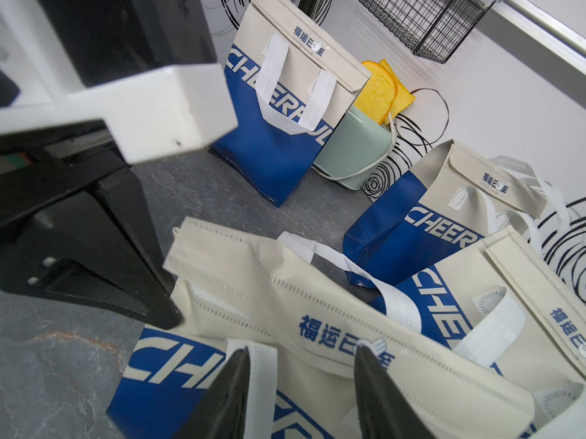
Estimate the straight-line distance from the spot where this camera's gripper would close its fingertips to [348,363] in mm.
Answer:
41

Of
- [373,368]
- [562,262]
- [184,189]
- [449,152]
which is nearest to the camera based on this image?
[373,368]

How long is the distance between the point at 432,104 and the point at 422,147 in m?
0.090

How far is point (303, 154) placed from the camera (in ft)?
1.326

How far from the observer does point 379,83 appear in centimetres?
48.8

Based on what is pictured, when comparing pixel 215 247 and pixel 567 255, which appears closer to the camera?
pixel 215 247

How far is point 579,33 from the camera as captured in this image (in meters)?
0.365

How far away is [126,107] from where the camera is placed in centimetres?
6.7

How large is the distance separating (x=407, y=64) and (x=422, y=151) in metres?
0.188

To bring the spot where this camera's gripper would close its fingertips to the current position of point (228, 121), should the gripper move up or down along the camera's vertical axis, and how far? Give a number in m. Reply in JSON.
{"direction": "up", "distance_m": 0.083}

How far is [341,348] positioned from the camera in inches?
4.83

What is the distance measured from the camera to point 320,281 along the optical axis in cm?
12.2

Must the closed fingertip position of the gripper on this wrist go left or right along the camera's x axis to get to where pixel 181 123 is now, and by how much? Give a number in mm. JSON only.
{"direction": "left", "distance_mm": 35}

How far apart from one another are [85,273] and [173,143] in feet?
0.346

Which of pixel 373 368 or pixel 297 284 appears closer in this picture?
pixel 373 368

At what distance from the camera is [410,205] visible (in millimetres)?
392

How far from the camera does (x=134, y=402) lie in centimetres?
15.6

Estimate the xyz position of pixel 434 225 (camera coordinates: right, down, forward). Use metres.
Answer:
(0.207, 0.008, 0.350)

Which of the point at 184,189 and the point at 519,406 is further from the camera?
the point at 184,189

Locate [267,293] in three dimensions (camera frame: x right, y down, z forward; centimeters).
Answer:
(-1.2, 3.4, 12.1)

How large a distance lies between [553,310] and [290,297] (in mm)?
266

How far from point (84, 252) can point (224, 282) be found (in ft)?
0.187

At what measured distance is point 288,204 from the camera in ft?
1.671

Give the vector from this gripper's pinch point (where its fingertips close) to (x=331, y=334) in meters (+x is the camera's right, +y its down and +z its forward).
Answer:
(0.015, 0.004, 0.027)

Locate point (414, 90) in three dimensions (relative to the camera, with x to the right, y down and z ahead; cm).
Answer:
(28.4, -28.0, 55.9)

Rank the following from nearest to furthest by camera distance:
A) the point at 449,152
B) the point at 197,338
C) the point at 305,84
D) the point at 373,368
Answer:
the point at 373,368 < the point at 197,338 < the point at 449,152 < the point at 305,84

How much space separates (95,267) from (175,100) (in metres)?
0.085
